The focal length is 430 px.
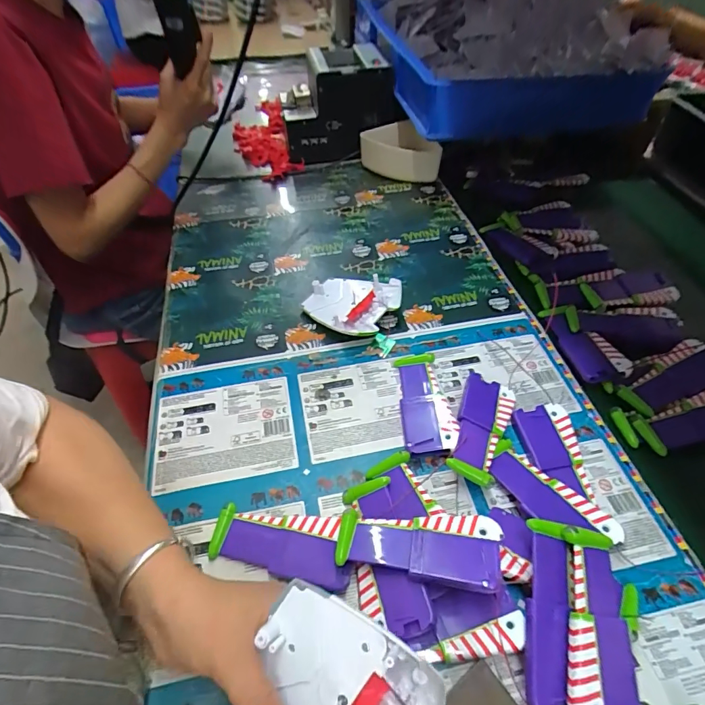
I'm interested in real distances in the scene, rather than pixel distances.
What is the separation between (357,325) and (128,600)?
0.328 metres

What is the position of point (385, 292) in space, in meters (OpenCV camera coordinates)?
(0.041, -0.073, 0.523)

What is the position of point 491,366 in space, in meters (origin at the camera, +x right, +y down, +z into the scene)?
(0.154, 0.015, 0.477)

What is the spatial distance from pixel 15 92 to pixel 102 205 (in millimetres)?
206

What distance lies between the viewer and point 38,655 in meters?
0.199

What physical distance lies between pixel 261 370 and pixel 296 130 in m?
0.457

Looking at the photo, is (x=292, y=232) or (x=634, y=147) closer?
(x=292, y=232)

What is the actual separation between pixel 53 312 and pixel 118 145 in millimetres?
363

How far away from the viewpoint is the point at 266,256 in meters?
0.605

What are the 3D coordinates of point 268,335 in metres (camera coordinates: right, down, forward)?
(-0.099, -0.020, 0.508)

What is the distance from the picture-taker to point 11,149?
518mm

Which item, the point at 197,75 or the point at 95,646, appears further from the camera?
the point at 197,75

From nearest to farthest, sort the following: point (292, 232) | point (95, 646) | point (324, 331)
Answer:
point (95, 646) < point (324, 331) < point (292, 232)

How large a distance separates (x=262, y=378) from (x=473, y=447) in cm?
23.2

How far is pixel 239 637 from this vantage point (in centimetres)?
25.0

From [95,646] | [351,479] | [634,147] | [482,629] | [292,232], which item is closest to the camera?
[95,646]

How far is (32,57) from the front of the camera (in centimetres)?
49.6

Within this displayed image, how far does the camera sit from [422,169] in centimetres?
72.4

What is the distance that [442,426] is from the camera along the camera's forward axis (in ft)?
1.343

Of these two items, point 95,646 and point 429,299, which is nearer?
point 95,646

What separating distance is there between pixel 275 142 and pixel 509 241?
453 mm

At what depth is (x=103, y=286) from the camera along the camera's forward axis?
0.748 meters

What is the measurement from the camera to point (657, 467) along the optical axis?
1.364 ft
